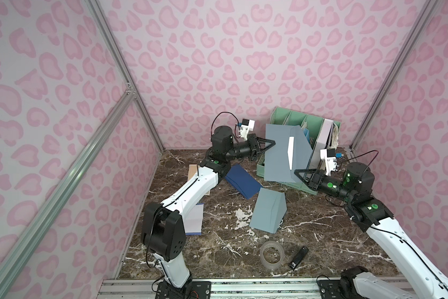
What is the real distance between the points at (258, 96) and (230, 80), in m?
0.161
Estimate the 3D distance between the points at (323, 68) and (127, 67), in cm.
87.9
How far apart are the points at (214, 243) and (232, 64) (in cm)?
79.7
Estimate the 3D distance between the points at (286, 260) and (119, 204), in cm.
76.1
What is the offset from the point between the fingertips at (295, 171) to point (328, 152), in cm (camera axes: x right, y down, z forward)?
9.4, -6.1, -4.7
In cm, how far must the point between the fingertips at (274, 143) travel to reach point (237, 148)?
14.2
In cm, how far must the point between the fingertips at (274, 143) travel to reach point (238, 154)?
14.5
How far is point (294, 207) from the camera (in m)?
0.981
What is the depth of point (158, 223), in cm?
51.8
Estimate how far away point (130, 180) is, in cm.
97.4
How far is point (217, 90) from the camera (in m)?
0.997
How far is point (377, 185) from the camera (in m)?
1.076
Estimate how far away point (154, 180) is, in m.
1.096
